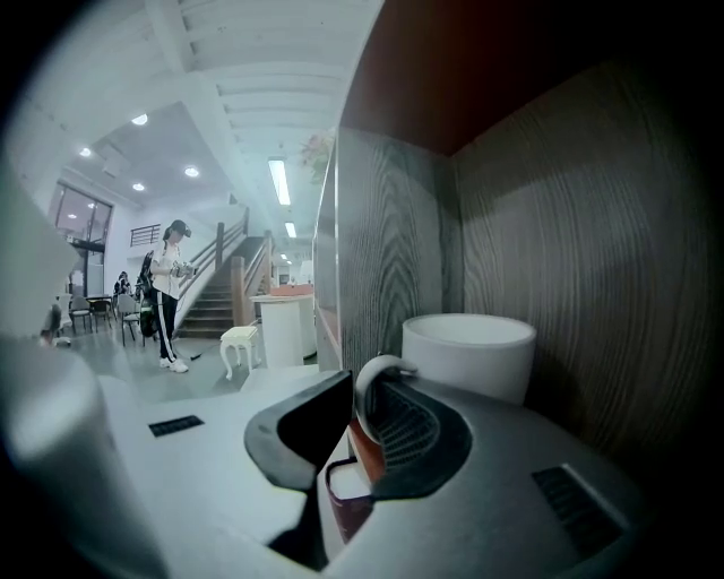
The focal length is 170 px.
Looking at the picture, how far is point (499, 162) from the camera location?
0.355ft

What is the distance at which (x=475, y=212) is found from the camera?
0.146m

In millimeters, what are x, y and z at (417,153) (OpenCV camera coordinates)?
(60, -144, 150)

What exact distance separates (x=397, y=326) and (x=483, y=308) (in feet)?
0.292

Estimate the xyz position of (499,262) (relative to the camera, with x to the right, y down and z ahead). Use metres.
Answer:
(0.123, -0.022, 0.127)

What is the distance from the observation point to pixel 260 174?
7.814 feet

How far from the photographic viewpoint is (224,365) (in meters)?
1.472

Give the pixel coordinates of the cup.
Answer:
(468, 352)

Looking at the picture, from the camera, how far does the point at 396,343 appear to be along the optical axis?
14.2cm

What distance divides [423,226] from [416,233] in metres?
0.012

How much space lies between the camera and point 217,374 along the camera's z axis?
1.277 meters

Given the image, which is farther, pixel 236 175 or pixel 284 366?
pixel 236 175

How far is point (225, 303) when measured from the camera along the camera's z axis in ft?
9.016

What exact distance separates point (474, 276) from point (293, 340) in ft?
4.574

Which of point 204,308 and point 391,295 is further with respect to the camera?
point 204,308

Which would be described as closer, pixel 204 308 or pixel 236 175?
pixel 236 175

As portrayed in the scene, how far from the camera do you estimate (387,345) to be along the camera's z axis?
0.460 ft

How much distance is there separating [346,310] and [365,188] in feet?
0.341
